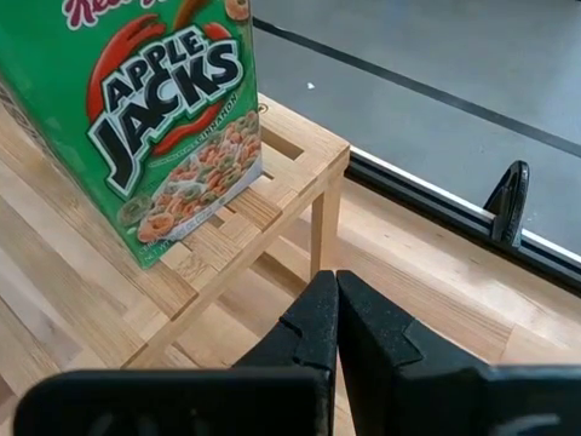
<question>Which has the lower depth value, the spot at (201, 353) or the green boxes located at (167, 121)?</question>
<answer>green boxes located at (167, 121)</answer>
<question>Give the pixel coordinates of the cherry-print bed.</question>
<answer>no cherry-print bed in this image</answer>
